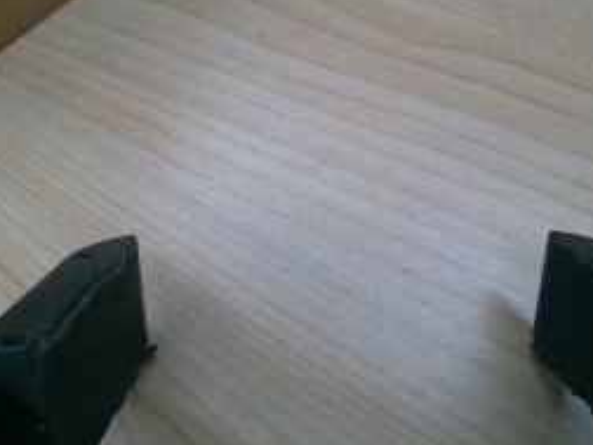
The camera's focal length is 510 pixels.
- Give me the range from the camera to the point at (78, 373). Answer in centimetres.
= 6.7
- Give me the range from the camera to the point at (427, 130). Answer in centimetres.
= 12.7
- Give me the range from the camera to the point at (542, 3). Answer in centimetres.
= 15.0
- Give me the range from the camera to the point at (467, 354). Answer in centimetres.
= 9.9
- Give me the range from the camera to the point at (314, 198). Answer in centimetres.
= 11.7
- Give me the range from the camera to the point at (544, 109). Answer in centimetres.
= 13.0
